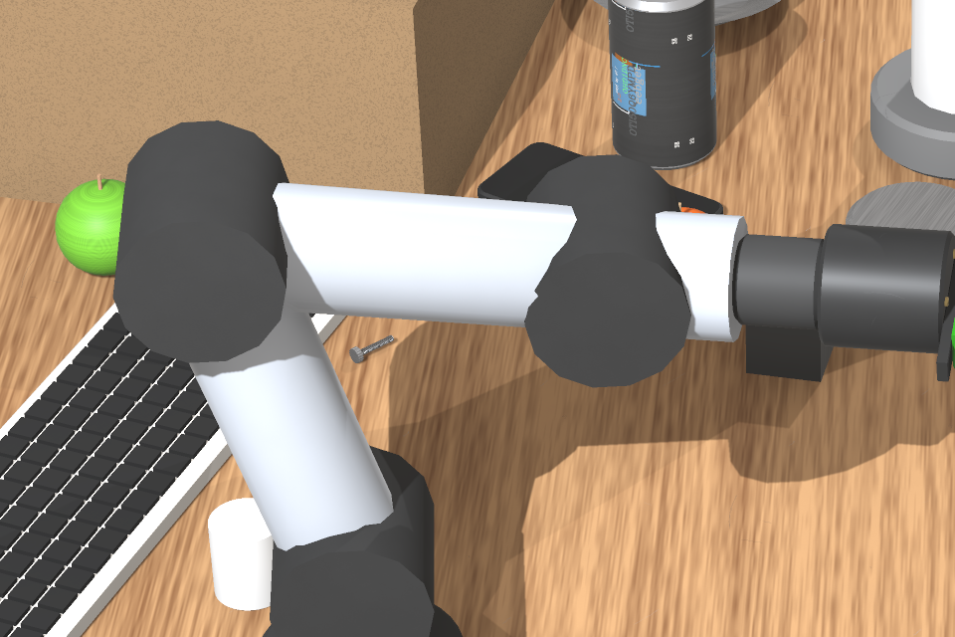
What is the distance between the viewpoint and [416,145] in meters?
2.656

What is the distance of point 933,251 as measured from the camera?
7.238 feet

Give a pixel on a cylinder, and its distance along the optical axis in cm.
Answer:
(241,555), 238.7 cm

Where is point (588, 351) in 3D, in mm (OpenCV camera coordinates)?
(57, 17, 2240)

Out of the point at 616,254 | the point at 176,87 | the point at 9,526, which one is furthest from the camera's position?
the point at 176,87

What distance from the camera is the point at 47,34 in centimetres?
268.5

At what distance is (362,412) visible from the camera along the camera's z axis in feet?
8.390

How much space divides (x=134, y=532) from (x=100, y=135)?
358 millimetres

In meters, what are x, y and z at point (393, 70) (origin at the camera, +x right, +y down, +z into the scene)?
(-0.050, -0.149, 2.629)

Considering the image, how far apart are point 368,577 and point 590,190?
9.00 inches

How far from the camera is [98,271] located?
105.07 inches

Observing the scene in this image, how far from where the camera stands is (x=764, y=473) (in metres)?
2.491

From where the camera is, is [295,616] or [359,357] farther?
[359,357]

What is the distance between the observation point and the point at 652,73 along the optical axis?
2712mm

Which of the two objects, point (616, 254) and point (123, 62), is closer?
point (616, 254)

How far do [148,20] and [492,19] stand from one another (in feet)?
0.801

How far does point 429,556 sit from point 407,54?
0.445m

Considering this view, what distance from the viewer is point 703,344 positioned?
259.8 centimetres
